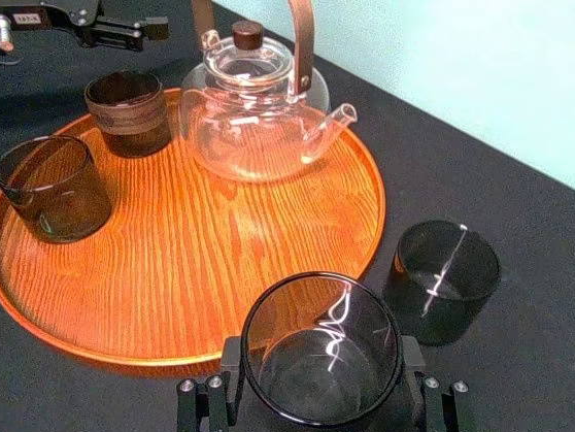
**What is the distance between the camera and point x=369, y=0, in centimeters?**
The depth is 48.3 centimeters.

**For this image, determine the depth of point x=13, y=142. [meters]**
It's about 0.434 meters away.

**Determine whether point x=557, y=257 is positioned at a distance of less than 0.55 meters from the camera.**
Yes.

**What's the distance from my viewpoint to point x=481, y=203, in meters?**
Depth: 0.368 meters.

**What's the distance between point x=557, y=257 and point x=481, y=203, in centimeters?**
It comes to 7.8 centimeters.

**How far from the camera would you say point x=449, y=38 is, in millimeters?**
About 424 millimeters from the camera.

